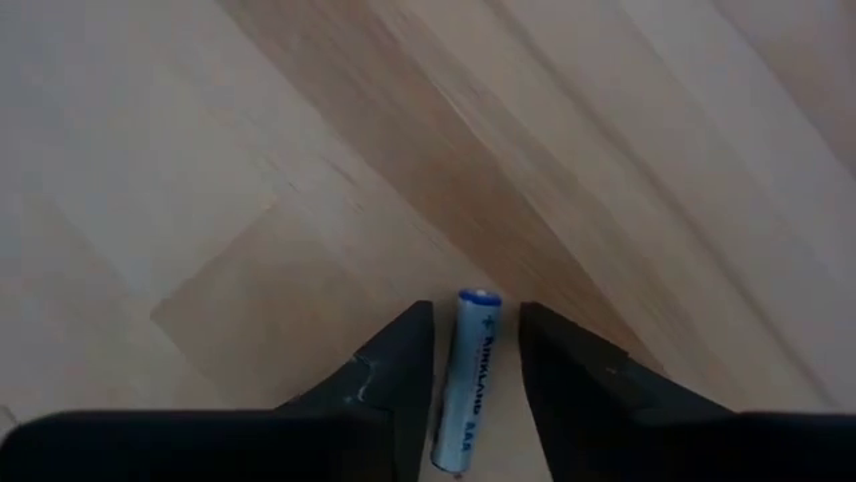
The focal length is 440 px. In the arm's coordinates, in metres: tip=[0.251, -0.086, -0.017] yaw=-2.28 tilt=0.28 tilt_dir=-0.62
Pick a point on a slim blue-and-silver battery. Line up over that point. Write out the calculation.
Slim blue-and-silver battery: pixel (479, 303)
Spot straight below the gripper: (474, 318)
Error right in the image ~ 0.000 m
Error up in the image ~ 0.006 m
Image right, in the arm's axes = (cos(yaw), sin(yaw)) = (cos(-2.28), sin(-2.28)) = (-0.651, -0.759)
Image up, in the arm's axes = (-sin(yaw), cos(yaw)) = (0.759, -0.651)
Move = error right * image right + error up * image up = 0.000 * (-0.651, -0.759) + 0.006 * (0.759, -0.651) = (0.005, -0.004) m
New position = tip + move = (0.251, -0.086) + (0.005, -0.004) = (0.256, -0.090) m
Length of the move = sqrt(0.005**2 + (-0.004)**2) = 0.006 m
Lined up to begin with (within 0.02 m)? 0.006 < 0.02, so yes
